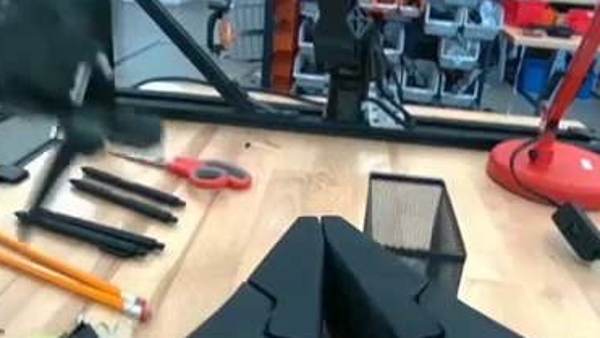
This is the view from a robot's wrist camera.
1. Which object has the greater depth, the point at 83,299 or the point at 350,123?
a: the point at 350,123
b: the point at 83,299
a: the point at 350,123
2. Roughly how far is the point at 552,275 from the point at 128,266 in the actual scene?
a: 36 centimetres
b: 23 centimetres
a: 36 centimetres
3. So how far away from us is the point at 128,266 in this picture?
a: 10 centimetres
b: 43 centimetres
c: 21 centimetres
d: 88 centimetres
b: 43 centimetres
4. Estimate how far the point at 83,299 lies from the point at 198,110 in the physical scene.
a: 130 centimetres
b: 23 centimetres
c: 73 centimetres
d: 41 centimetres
d: 41 centimetres
